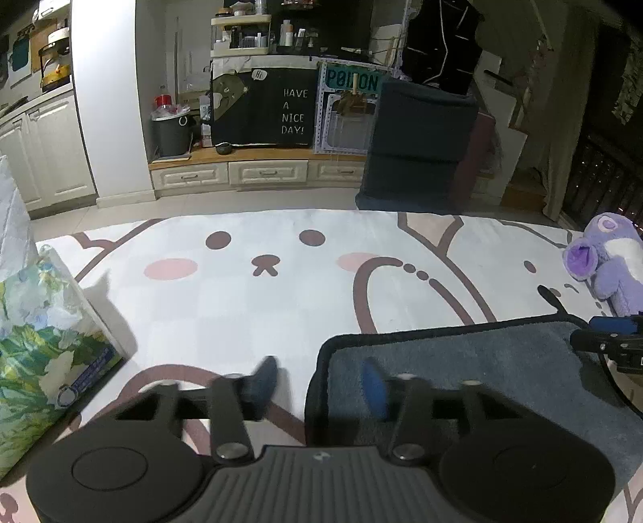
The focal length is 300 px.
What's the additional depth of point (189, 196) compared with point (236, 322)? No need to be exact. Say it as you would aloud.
one hundred forty-nine centimetres
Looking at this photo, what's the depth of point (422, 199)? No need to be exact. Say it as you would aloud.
one hundred centimetres
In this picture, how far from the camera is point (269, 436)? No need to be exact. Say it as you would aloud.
sixteen centimetres
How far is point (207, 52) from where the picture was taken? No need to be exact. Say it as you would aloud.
one hundred thirty-nine centimetres
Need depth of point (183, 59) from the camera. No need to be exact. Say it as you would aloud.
one hundred thirty-eight centimetres
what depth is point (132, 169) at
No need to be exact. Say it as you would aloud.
one hundred forty-seven centimetres
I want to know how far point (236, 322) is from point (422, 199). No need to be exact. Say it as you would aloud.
ninety-seven centimetres
